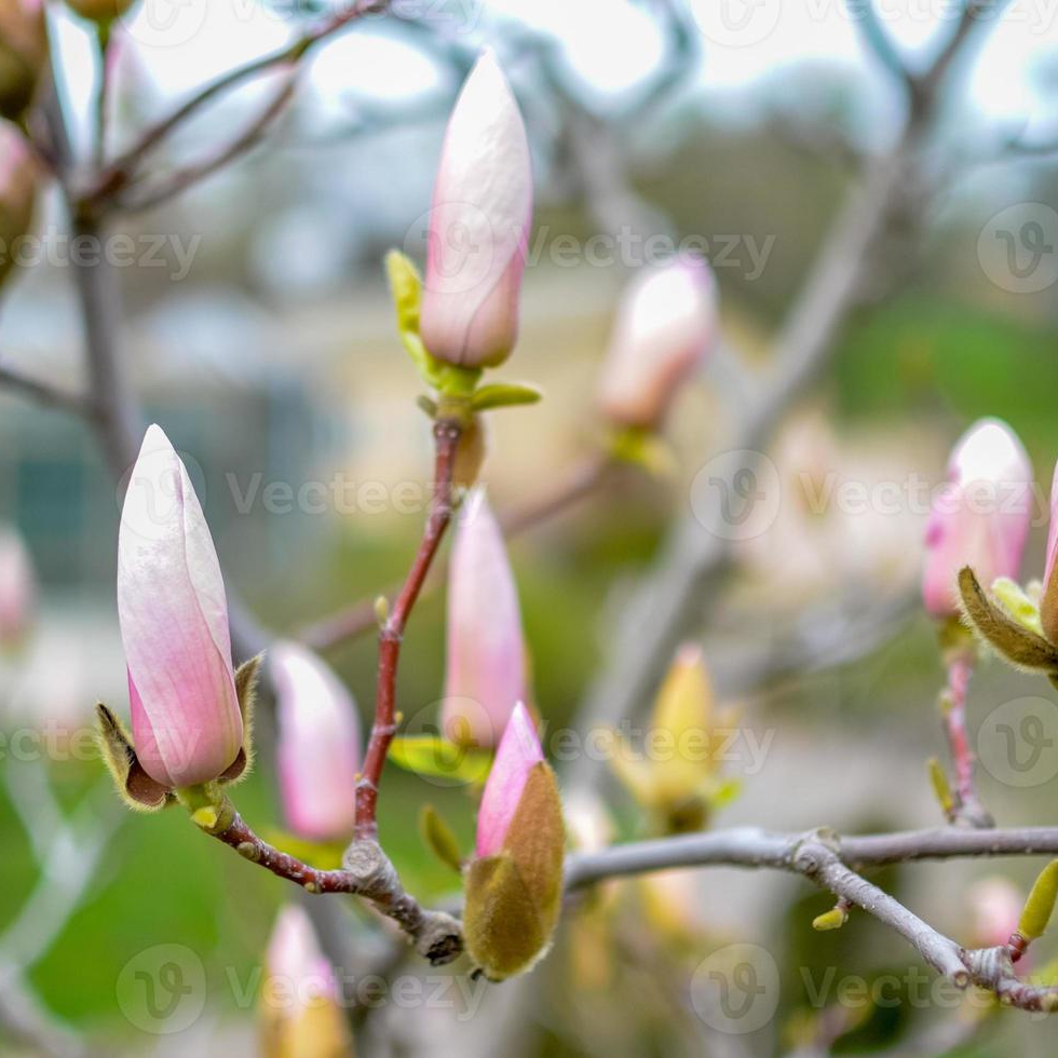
Query: What depth does the camera see the unopened flower bud near <175, 627> at?
Result: Maybe 307 mm.
Query: How far is it from the small green leaf near <441, 758> over to the reddish brown twig near <401, 627>?
Result: Close to 56 mm.
Query: Based on this photo, what's the distance between the spot at pixel <178, 542> and the unopened flower bud near <175, 627>?
Result: roughly 15 mm
Query: Quick one: depth of the small green leaf near <441, 758>?
Result: That's 390 mm.
Query: For this image, determine the depth of the reddish brown twig near <401, 627>.
Result: It's 346 mm away.
